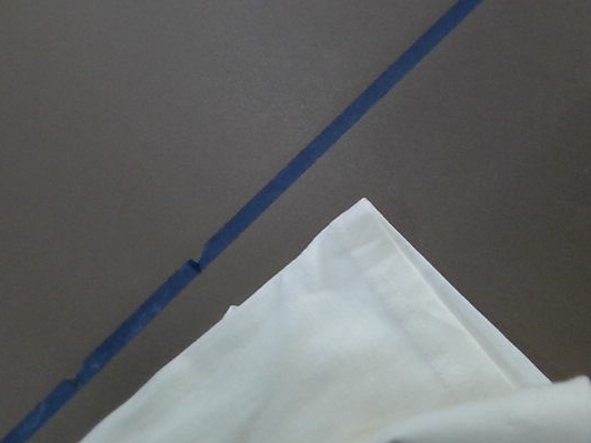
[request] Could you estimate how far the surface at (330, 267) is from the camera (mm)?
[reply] 230 millimetres
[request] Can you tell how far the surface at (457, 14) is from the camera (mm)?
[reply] 263 millimetres
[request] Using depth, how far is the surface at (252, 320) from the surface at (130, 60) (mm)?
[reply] 191 millimetres
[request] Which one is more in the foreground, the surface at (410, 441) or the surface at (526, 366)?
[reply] the surface at (410, 441)
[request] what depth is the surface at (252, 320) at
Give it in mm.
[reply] 228 millimetres
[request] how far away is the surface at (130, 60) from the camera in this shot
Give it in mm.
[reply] 322 millimetres
